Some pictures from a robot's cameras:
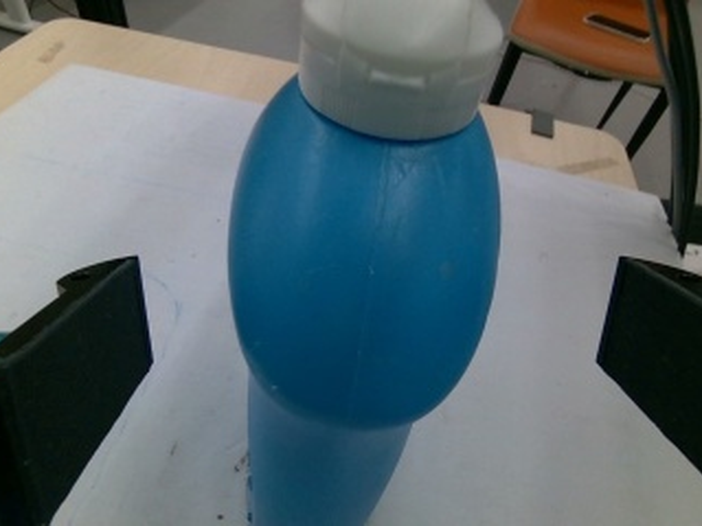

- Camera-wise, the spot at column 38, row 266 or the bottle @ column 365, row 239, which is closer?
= bottle @ column 365, row 239
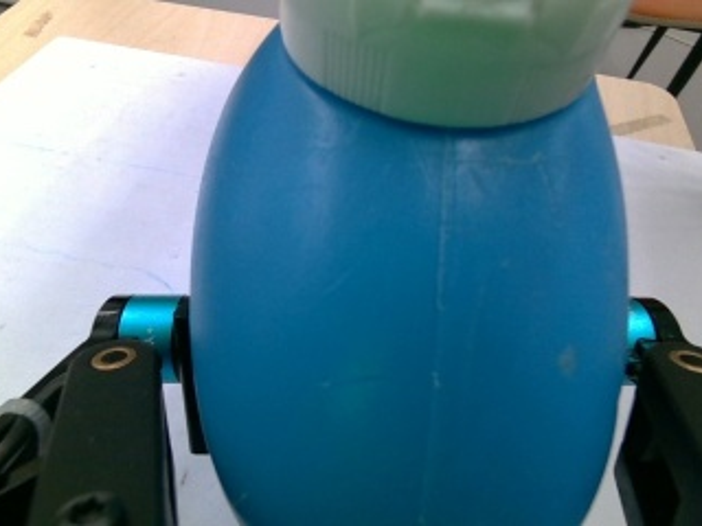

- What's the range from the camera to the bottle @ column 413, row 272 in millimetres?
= 61
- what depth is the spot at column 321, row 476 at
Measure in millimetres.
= 65
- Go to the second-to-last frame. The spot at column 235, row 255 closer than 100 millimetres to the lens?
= yes
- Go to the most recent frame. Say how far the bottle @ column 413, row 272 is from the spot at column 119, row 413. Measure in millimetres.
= 43
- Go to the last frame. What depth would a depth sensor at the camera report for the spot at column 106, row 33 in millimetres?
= 411
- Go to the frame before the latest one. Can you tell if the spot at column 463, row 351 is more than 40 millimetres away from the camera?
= yes
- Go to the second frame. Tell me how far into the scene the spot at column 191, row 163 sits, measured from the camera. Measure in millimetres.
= 288
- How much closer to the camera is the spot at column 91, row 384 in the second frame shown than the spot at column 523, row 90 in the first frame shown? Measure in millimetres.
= 1805
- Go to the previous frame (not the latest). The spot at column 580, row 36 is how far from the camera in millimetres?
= 1249
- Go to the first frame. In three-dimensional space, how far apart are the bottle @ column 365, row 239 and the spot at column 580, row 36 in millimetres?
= 1438
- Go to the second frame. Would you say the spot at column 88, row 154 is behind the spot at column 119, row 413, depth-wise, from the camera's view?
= yes
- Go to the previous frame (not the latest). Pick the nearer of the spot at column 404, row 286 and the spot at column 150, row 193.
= spot at column 404, row 286
